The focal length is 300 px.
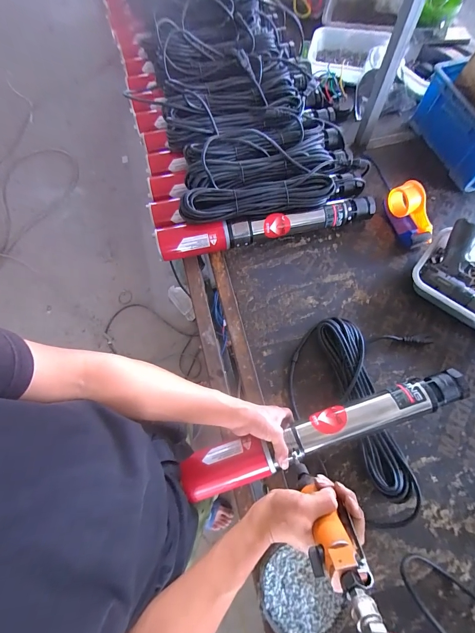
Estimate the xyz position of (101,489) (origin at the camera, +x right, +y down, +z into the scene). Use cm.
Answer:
(-13.8, 17.7, 30.5)

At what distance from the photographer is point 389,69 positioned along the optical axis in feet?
2.223

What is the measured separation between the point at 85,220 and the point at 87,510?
1815mm

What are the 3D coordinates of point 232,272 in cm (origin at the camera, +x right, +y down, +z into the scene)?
(-1.3, -10.7, 73.3)

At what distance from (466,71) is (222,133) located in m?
0.613

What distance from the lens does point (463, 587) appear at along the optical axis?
0.510m

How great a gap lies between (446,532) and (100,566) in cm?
59.3

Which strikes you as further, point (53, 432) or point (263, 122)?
point (263, 122)

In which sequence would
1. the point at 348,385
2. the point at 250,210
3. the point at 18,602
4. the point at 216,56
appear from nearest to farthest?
1. the point at 18,602
2. the point at 348,385
3. the point at 250,210
4. the point at 216,56

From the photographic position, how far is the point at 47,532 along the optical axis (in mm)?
249

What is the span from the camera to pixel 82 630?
236 mm

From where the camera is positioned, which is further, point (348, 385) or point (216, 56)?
point (216, 56)

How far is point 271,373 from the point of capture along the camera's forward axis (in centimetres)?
64.3

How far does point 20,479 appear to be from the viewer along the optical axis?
9.56 inches

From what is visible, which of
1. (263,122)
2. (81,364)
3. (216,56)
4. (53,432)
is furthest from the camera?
(216,56)

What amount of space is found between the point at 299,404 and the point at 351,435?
4.92 inches

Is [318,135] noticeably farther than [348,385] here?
Yes

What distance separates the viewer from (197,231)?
0.680m

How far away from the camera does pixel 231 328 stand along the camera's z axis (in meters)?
0.684

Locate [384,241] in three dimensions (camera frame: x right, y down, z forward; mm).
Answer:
(365, -187, 743)

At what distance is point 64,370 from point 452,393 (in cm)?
61.0

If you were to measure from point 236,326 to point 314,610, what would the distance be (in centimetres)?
51.0

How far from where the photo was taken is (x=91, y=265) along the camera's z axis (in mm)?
1678
